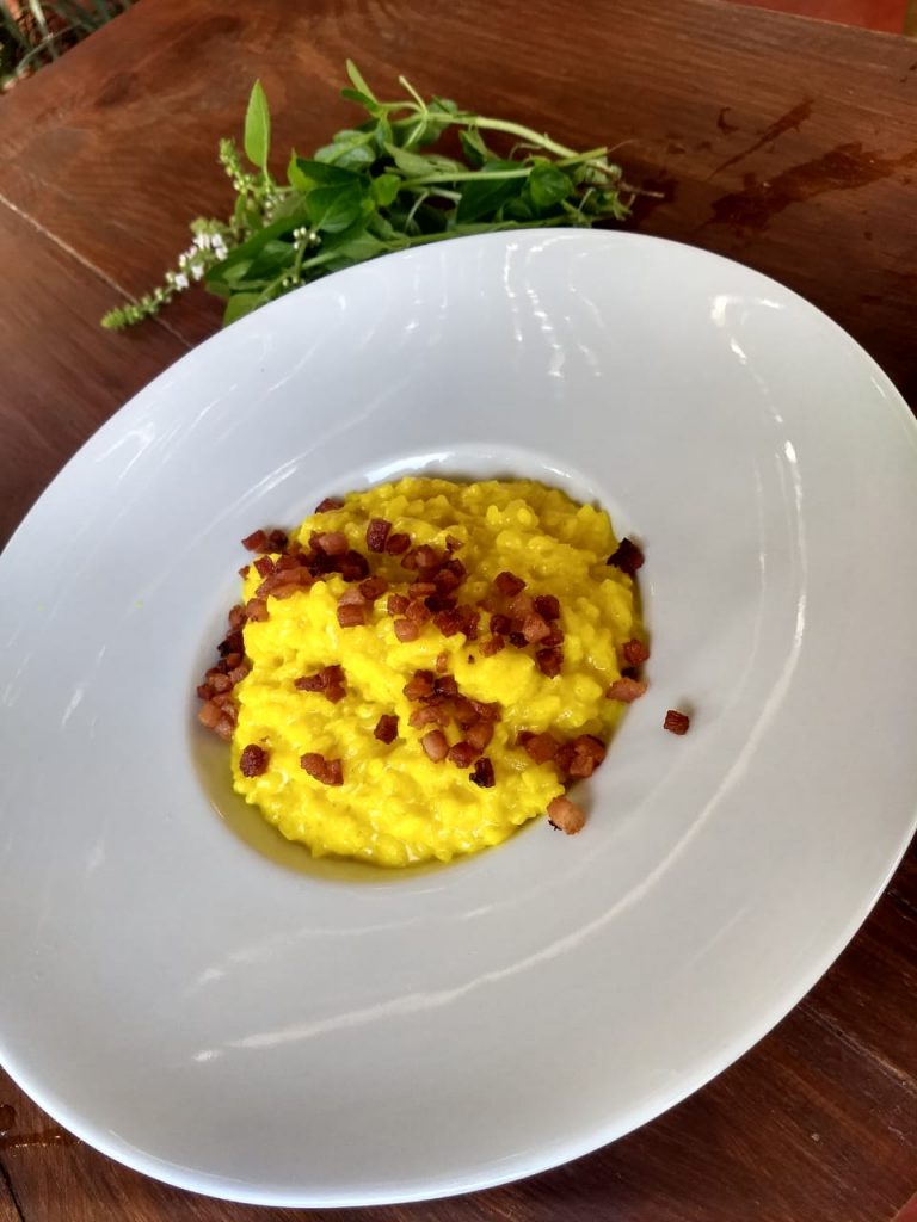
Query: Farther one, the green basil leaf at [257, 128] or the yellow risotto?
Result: green basil leaf
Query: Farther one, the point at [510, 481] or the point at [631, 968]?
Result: point at [510, 481]
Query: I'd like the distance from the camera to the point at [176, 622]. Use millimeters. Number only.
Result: 459
